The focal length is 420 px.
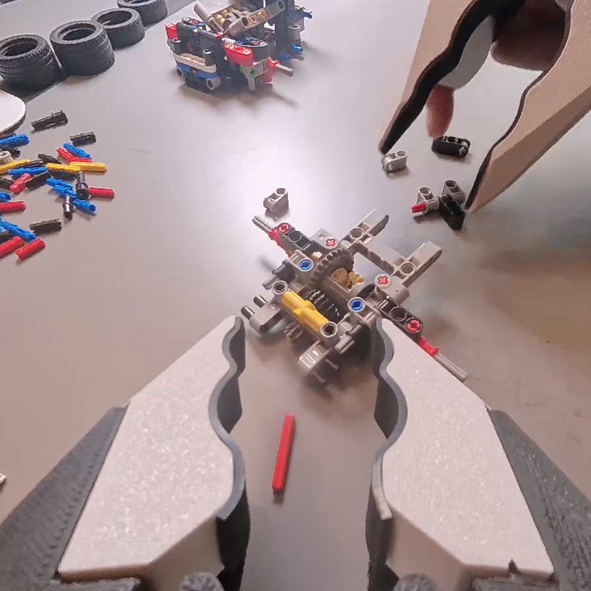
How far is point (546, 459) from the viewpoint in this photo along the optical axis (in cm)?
7.5

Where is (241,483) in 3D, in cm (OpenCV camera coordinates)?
(-1.0, 3.5, 7.3)

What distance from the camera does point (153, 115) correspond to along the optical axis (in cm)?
33.7

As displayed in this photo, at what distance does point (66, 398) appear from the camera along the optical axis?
0.612 ft

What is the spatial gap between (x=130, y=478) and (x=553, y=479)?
7.7cm

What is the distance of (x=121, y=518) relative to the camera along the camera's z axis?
0.214 feet

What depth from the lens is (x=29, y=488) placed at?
0.526 feet

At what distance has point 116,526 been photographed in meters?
0.064

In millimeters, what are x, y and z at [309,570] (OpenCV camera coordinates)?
(5, 98, 134)

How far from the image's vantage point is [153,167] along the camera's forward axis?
296 millimetres

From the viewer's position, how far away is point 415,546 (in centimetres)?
6.1

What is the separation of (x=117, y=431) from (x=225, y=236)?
176mm

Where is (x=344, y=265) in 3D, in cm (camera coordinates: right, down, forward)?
(2.3, -1.2, 20.1)

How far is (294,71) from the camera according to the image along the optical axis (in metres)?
0.368
